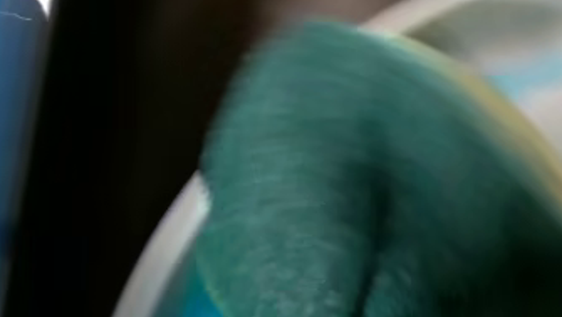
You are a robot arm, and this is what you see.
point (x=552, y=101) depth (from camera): 89 millimetres.
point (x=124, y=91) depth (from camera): 95 millimetres.
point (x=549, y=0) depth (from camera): 86 millimetres.
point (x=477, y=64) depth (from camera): 88 millimetres.
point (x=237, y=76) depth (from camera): 94 millimetres.
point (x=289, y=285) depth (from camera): 86 millimetres.
